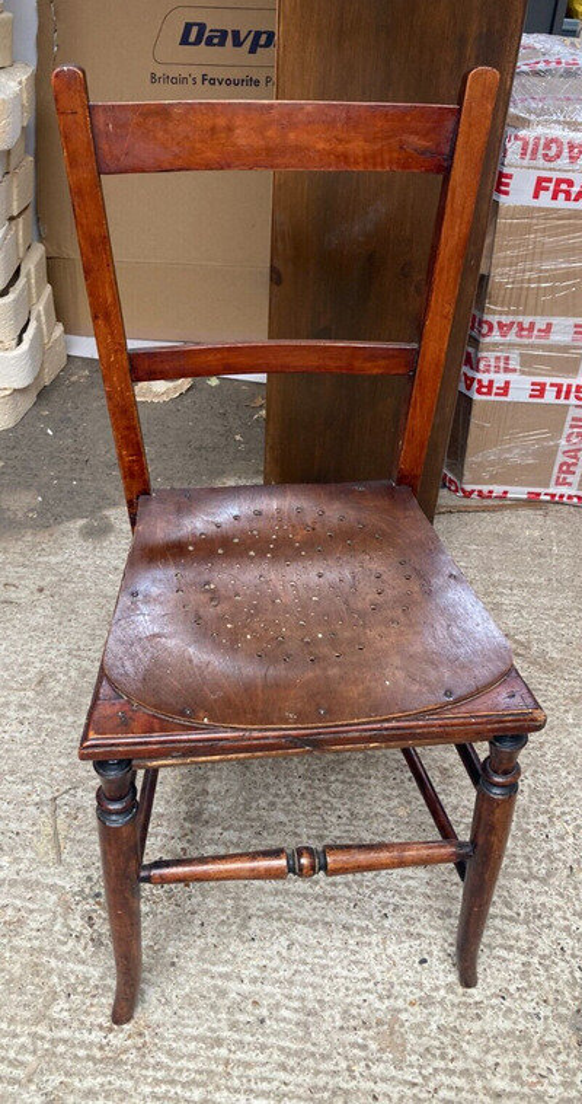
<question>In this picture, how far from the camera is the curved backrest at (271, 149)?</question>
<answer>about 125.9 cm</answer>
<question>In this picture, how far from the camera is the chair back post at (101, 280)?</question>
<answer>about 127.2 cm</answer>
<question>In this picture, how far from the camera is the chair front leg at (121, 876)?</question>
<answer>about 120.1 cm</answer>
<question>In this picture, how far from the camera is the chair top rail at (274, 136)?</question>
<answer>about 125.2 cm</answer>
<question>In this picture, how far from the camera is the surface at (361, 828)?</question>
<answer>about 153.4 cm</answer>
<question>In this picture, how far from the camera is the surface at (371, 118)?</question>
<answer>about 125.1 cm</answer>
